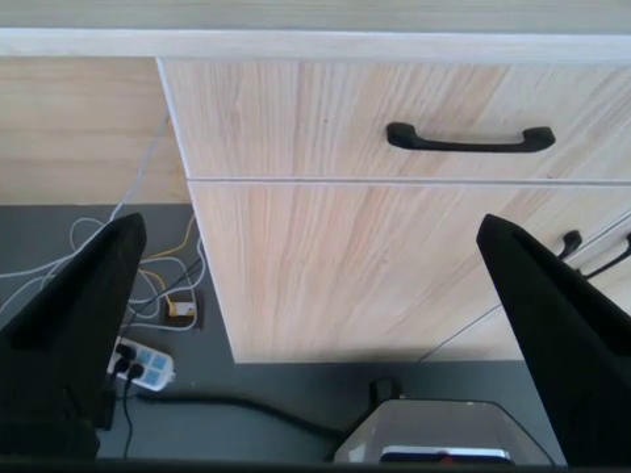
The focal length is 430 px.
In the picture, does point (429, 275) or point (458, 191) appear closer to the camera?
point (458, 191)

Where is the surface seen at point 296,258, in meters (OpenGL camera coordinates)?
(-0.023, -0.024, -0.492)

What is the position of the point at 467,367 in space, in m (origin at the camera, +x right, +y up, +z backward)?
(0.346, -0.300, -1.025)

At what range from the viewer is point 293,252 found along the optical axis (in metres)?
0.478

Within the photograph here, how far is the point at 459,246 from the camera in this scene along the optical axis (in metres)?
0.498

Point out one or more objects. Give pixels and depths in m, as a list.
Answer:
- drawers (389,92): 0.289 m

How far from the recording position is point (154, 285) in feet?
3.269

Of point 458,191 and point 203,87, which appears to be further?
point 458,191

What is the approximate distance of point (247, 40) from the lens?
0.802 ft

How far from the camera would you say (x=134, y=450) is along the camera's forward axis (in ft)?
2.839

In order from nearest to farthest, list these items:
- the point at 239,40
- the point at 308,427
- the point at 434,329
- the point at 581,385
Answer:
1. the point at 581,385
2. the point at 239,40
3. the point at 434,329
4. the point at 308,427

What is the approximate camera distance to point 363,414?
0.921 metres

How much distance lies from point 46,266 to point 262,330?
61.6 cm

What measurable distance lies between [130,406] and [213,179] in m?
0.744

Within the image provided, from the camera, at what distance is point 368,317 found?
0.698 meters

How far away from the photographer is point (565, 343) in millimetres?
95

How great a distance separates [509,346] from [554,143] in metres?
0.684

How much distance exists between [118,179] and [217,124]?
808 millimetres
